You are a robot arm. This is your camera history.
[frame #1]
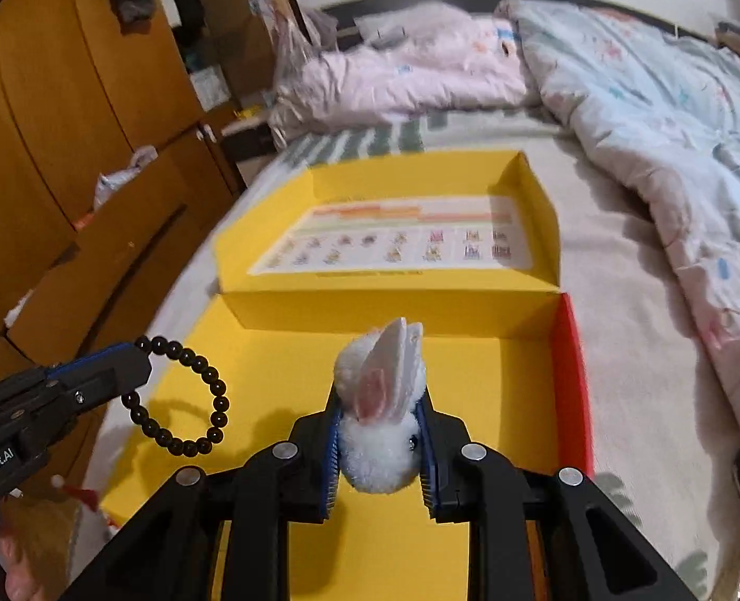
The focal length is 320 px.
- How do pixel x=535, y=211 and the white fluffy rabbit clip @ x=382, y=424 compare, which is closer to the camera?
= white fluffy rabbit clip @ x=382, y=424
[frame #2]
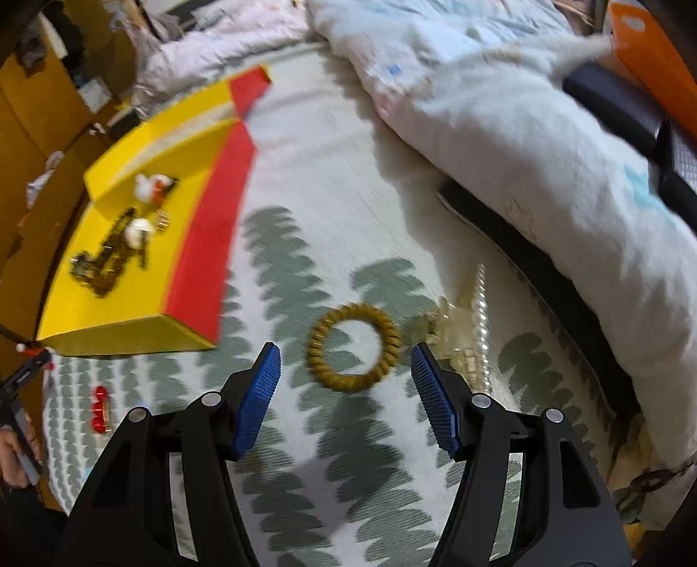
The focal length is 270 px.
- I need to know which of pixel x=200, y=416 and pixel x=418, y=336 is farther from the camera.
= pixel x=418, y=336
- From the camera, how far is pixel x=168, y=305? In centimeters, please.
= 12.7
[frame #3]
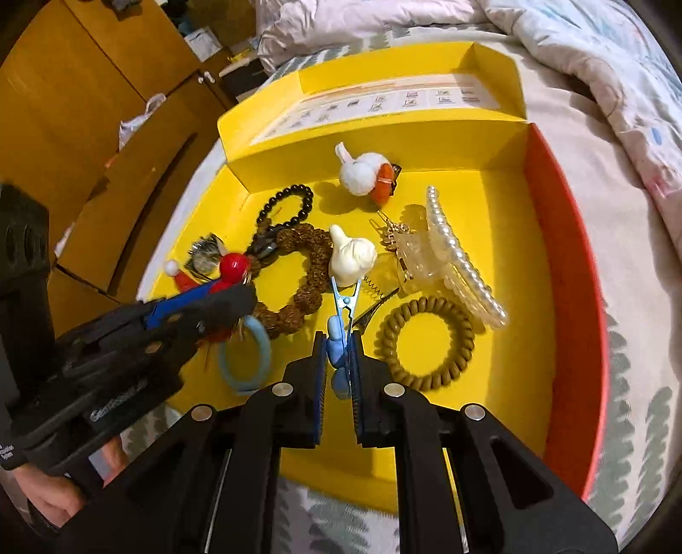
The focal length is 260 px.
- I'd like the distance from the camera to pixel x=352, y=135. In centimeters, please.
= 21.1
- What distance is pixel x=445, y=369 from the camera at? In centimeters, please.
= 12.9
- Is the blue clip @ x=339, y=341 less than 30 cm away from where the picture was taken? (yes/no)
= Yes.
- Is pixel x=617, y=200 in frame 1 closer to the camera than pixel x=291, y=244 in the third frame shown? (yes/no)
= No.
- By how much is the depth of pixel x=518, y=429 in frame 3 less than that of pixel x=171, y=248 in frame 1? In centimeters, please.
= 90.6
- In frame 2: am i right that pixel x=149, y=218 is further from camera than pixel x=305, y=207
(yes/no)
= Yes.
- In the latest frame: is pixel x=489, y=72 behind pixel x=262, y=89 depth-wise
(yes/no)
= No.
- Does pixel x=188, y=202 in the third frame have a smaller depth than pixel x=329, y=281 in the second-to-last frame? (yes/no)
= No.
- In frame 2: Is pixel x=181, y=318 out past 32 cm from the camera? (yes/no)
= No.
